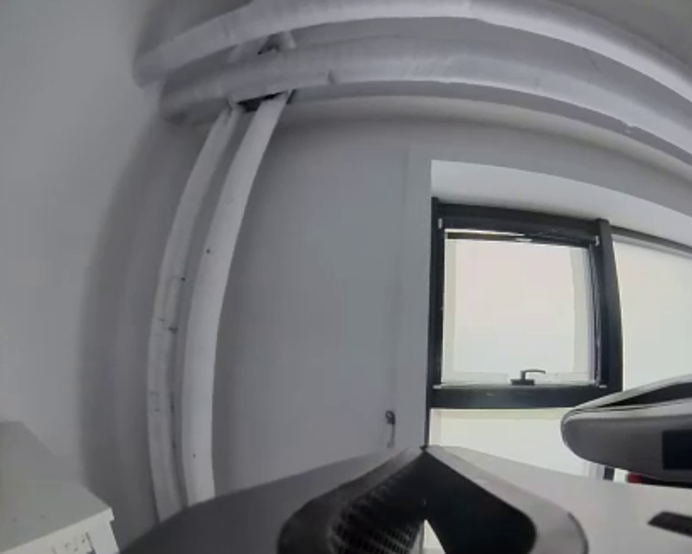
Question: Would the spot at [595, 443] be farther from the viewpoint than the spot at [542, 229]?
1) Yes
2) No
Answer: 2

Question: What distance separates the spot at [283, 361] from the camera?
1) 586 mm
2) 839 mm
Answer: 2

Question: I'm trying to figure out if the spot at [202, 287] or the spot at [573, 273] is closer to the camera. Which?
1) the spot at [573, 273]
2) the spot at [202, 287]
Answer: 2

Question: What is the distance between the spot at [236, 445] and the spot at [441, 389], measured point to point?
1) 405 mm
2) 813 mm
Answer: 2

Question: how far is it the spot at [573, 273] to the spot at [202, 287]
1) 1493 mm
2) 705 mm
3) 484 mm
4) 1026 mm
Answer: 1

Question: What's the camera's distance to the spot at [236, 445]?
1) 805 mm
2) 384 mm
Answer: 1

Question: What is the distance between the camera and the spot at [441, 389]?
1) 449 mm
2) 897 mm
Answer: 2

